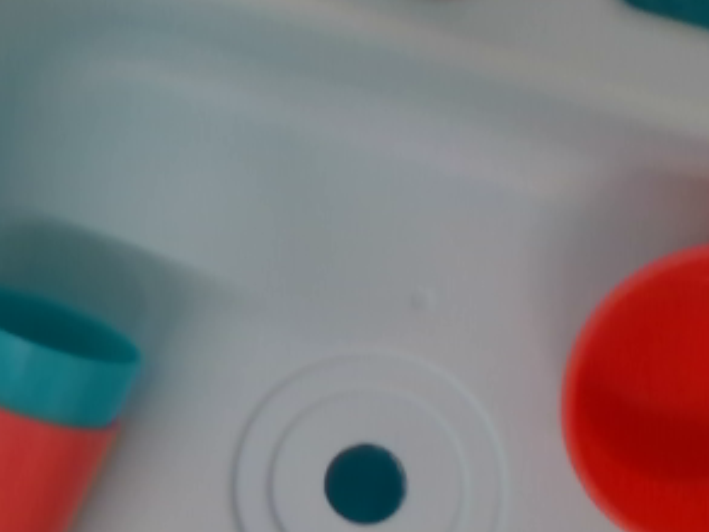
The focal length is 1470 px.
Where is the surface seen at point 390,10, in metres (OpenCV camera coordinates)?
(0.006, -0.042, 0.251)

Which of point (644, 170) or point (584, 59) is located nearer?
point (584, 59)

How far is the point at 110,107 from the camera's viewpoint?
1.032 feet

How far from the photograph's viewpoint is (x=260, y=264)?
317mm

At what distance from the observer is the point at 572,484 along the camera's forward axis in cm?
32.0

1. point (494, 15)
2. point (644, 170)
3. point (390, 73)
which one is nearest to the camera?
point (494, 15)

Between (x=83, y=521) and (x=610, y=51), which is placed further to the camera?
(x=83, y=521)

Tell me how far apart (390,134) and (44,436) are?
0.316 feet

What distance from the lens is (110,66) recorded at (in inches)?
12.29

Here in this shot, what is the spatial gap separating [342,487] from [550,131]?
0.088 metres

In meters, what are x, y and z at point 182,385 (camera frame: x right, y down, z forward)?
(-0.037, 0.026, 0.319)

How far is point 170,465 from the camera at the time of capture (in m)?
0.320

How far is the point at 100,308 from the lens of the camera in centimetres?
31.7

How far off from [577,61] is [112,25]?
0.097m

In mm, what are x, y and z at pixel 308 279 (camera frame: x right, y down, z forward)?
(-10, 3, 318)

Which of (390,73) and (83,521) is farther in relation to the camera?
(83,521)

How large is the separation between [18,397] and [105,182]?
0.190 feet

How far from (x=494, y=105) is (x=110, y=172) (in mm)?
85

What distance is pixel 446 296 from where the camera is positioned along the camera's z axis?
318 millimetres

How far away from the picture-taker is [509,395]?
1.046 feet

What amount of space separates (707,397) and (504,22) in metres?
0.103

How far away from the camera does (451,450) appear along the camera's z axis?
32.0 cm

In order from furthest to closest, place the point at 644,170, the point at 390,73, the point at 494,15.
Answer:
1. the point at 644,170
2. the point at 390,73
3. the point at 494,15
